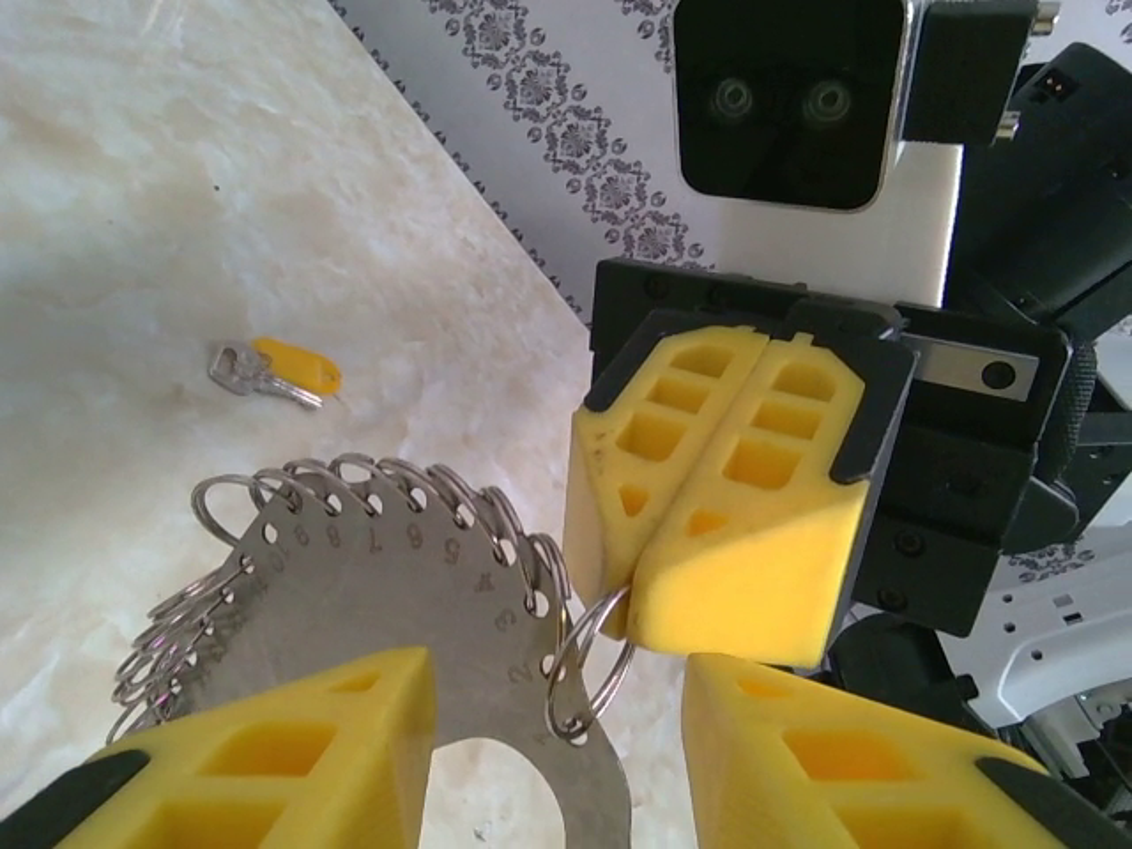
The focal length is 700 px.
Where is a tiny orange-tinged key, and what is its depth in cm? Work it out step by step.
Location: (301, 367)
Opposite edges: (254, 345), (341, 385)
Span in pixels = √((341 − 254)² + (385 − 345)²) = 96 px
Real span ≈ 4.5 cm
Depth = focal length × real span ÷ span in pixels = 700 × 4.5 ÷ 96 = 32.8 cm
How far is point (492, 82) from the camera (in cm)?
64.9
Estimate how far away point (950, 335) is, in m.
0.15
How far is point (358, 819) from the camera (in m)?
0.06
